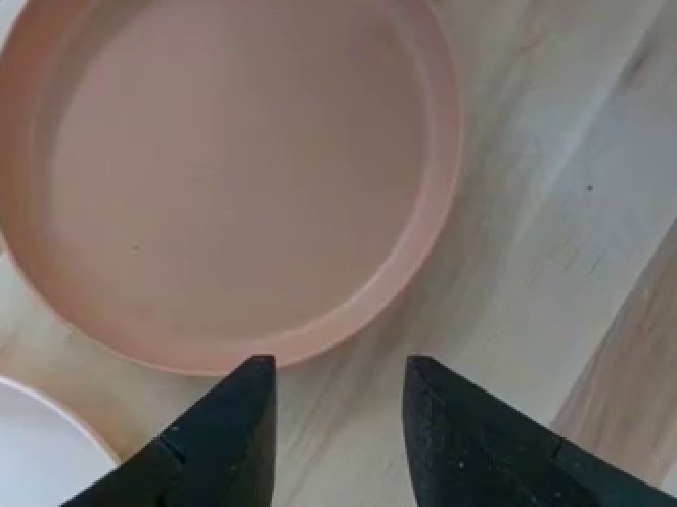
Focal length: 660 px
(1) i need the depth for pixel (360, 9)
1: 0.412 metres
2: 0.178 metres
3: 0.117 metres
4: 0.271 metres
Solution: 4
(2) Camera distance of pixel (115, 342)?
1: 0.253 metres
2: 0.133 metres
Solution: 1
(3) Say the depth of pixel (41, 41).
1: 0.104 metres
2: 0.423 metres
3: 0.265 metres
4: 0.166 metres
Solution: 3
